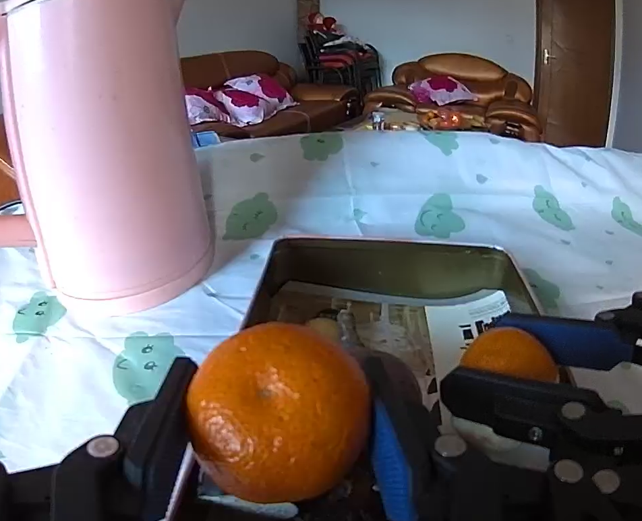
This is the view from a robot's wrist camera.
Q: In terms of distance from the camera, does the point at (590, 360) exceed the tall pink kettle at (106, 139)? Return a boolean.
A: False
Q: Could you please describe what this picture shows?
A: Black and blue robotic grippers are working over a metal container holding items on a patterned tablecloth, with orange fruit and a pink jug-like vessel in view and a living area with brown sofas behind.
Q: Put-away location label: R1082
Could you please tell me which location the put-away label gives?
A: R1082
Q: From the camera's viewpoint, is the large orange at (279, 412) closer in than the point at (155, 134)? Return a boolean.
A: True
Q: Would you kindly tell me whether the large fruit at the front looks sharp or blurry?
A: Fairly sharp
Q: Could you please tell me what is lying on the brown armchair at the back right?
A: A pink and white cushion
